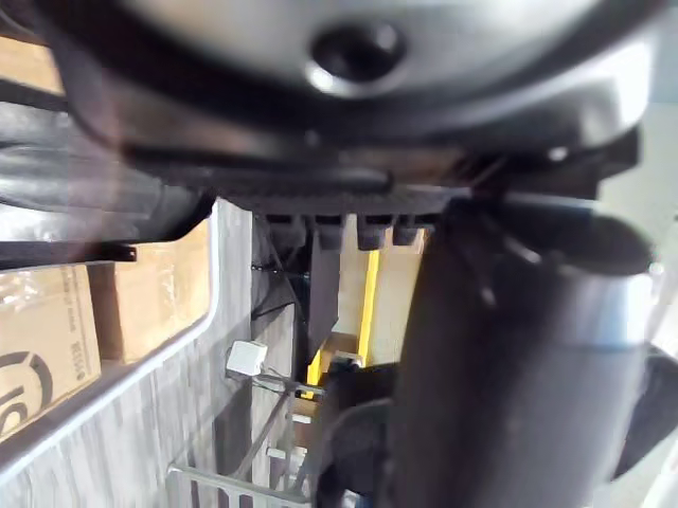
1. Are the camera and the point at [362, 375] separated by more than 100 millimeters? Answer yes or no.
Yes.
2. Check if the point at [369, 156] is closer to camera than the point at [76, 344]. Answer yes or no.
Yes.
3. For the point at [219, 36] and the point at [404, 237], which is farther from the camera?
point at [404, 237]
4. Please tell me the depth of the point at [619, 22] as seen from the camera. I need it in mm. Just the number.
35
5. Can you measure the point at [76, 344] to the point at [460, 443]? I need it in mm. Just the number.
390
